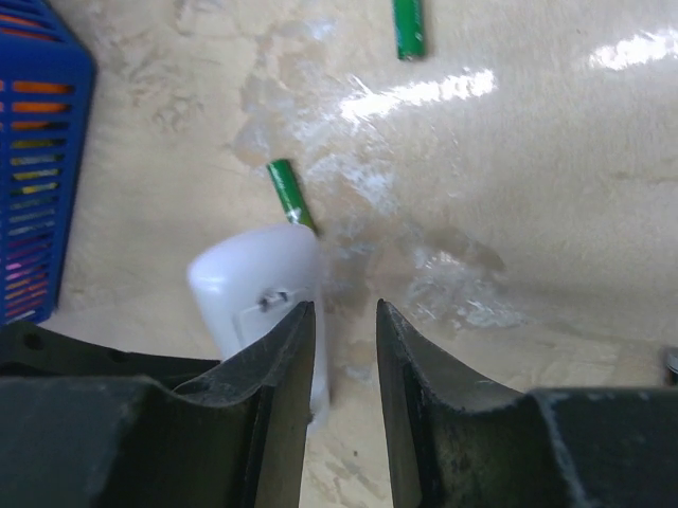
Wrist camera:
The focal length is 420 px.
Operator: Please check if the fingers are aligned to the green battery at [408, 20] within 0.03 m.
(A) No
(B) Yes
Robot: (A) No
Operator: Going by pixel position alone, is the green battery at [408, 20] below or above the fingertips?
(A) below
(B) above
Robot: (B) above
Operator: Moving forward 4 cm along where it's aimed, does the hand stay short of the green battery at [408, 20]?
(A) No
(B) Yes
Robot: (B) Yes
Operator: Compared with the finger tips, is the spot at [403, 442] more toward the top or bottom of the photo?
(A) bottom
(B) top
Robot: (A) bottom
